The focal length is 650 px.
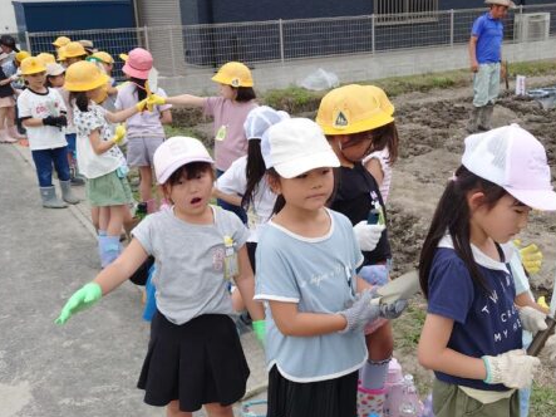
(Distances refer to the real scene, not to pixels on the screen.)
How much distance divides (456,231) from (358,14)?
13797 mm

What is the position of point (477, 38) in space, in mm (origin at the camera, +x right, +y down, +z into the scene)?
(2880, -2454, 9186)

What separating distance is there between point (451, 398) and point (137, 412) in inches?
77.5

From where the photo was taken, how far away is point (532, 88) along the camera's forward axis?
13.0 m

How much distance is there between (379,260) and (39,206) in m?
5.26

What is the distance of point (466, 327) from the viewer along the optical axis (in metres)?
2.12

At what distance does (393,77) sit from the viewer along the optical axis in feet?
47.7

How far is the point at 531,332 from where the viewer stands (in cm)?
234

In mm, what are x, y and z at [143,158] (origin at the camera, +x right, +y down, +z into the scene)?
(-1203, -448, 5913)

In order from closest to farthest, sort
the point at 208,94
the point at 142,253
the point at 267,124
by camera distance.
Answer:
the point at 142,253, the point at 267,124, the point at 208,94

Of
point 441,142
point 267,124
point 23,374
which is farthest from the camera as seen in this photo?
point 441,142

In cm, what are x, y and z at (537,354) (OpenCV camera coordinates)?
(90, 50, 221)

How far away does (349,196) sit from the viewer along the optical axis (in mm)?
2864

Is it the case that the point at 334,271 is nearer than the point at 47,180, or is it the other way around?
the point at 334,271

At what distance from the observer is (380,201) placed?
298 centimetres

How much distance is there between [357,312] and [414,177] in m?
5.58

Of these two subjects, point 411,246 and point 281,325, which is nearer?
point 281,325

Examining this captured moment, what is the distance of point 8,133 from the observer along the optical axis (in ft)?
33.7

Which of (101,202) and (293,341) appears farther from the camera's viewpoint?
(101,202)

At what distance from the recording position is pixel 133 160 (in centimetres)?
595

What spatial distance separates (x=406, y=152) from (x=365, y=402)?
627 cm

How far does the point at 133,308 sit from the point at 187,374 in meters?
2.15

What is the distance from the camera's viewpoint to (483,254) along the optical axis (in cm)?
209
